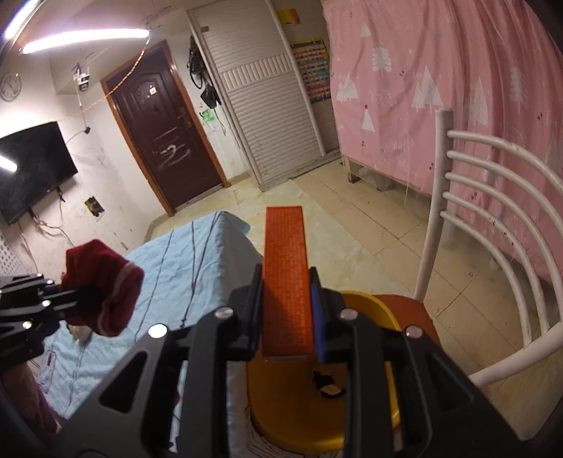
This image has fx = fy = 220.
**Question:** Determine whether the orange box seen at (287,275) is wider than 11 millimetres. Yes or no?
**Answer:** yes

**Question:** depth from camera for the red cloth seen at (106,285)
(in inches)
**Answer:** 4.0 inches

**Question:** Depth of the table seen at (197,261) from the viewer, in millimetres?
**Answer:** 283 millimetres

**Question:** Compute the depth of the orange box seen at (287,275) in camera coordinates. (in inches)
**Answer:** 4.2 inches

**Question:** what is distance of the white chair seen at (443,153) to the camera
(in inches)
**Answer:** 10.3 inches

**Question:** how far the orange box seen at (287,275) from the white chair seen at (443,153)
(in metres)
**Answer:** 0.322 metres

